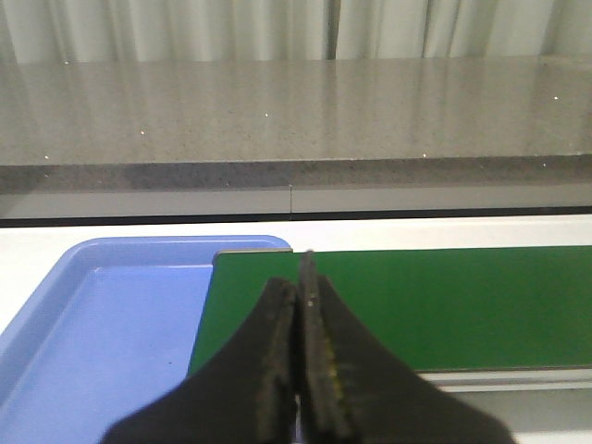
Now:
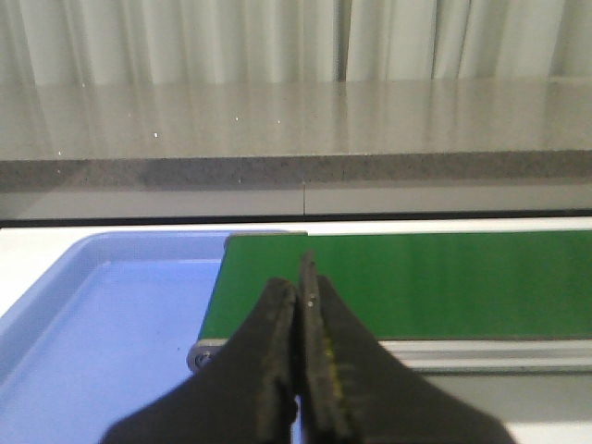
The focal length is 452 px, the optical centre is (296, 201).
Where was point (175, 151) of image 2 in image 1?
[162, 154]
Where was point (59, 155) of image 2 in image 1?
[47, 160]
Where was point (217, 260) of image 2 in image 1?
[207, 268]
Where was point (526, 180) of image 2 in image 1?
[508, 183]
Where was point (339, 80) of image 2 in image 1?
[329, 57]
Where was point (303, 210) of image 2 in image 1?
[290, 209]
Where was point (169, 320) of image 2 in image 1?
[161, 336]
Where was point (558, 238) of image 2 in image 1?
[531, 257]
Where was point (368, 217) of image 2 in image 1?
[354, 217]
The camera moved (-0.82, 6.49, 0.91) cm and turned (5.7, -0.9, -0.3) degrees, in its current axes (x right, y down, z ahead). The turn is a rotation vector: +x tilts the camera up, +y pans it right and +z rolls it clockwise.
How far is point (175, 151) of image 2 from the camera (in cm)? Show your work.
Same point in image 1: (162, 154)
Lens distortion: small
Without the rotation = (162, 154) rotated by (-5.7, 0.9, 0.3) degrees = (171, 199)
Shift in y = 199 − 151 = 48 px
Pixels from centre = 199 − 201 = -2 px
Depth = (focal length × move down − pixels from centre × move ahead) / shift = (452 × 6.49 − (-2) × 0.91) / 48 = (2933.48 − (-1.82)) / 48 = 2935.3 / 48 = 61.2 cm
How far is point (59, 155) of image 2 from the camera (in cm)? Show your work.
Same point in image 1: (47, 160)
Lens distortion: small
Without the rotation = (47, 160) rotated by (-5.7, 0.9, 0.3) degrees = (57, 204)
Shift in y = 204 − 155 = 49 px
Pixels from centre = 204 − 201 = 3 px
Depth = (focal length × move down − pixels from centre × move ahead) / shift = (452 × 6.49 − 3 × 0.91) / 49 = (2933.48 − 2.73) / 49 = 2930.75 / 49 = 59.8 cm
